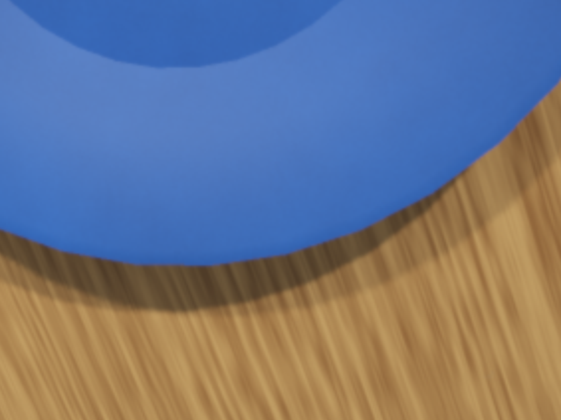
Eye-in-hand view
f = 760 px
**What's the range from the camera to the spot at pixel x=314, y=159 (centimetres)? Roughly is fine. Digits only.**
16

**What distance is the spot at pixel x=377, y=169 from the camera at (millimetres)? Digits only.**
155

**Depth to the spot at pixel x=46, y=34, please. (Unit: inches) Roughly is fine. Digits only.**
6

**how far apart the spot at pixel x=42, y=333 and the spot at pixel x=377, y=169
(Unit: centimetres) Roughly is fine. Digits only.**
9

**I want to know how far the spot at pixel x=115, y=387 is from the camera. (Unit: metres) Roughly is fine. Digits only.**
0.19

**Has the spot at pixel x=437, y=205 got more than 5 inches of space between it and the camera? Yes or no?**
Yes

